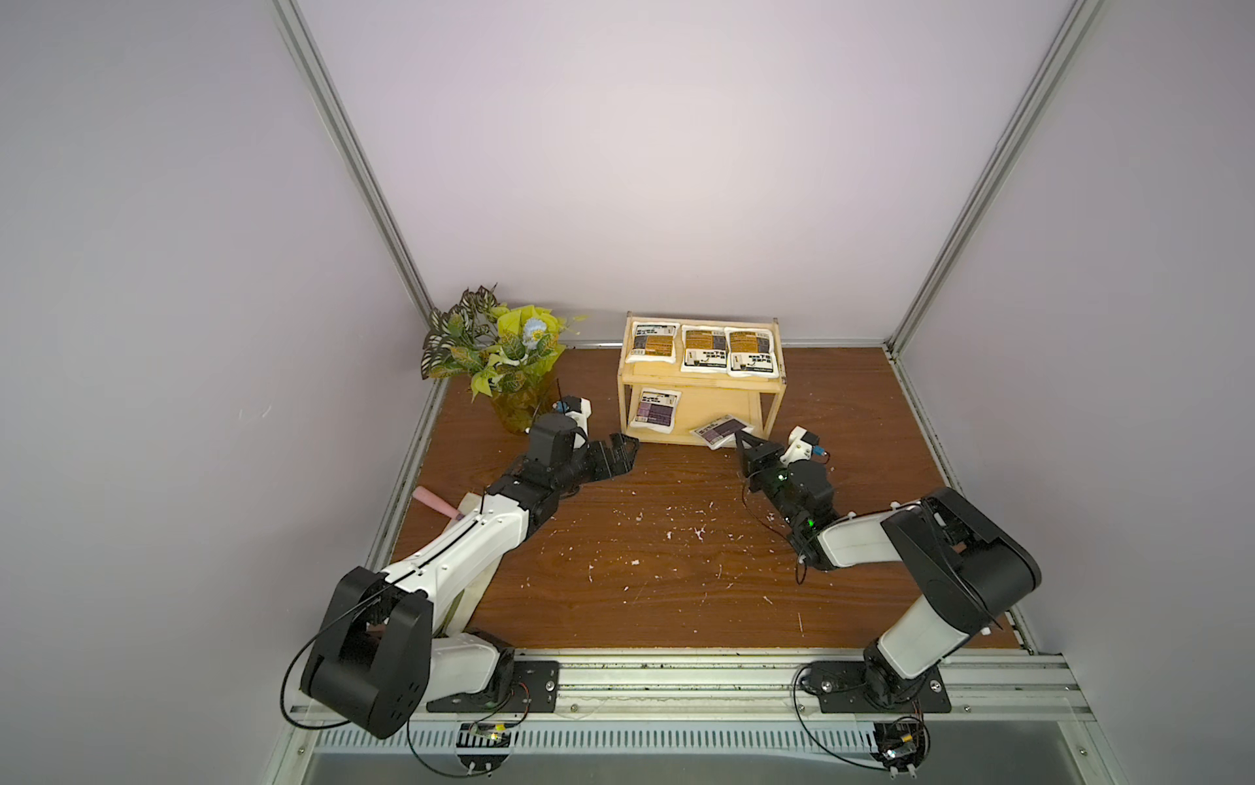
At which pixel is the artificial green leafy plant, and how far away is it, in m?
(477, 337), 1.025 m
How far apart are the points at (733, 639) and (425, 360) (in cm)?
74.7
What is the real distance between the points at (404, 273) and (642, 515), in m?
0.752
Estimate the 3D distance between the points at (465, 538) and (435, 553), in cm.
3.9
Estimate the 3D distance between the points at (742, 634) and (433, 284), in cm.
100.2
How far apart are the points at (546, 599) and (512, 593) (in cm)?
6.2
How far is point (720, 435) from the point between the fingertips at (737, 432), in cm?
3.6
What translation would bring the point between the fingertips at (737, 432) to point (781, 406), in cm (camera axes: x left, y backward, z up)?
-8.3, 0.3, 4.9
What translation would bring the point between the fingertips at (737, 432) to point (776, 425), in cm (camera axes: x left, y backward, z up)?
-8.6, -4.3, 0.9
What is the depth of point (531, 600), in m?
0.845
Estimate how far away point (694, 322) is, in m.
0.984
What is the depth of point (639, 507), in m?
0.954
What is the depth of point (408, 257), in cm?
105.8
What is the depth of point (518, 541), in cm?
60.1
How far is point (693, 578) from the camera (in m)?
0.863
